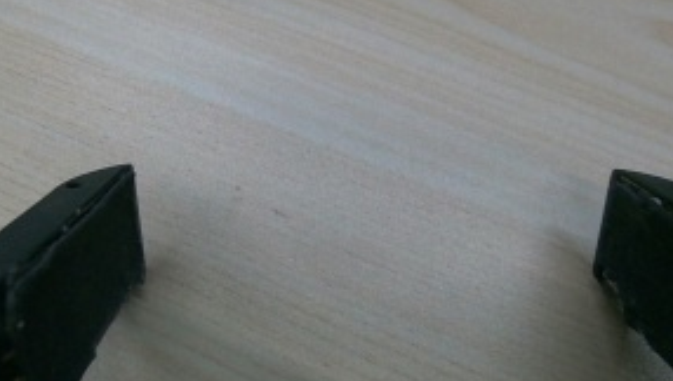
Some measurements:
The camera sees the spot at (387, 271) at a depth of 10.1 centimetres.
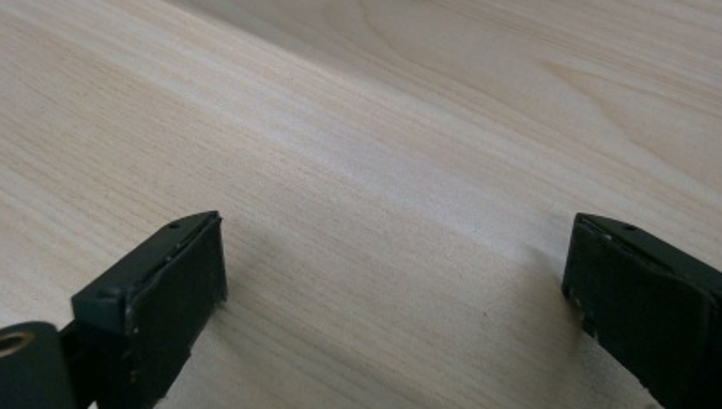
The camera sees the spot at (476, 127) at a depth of 12.0 centimetres.
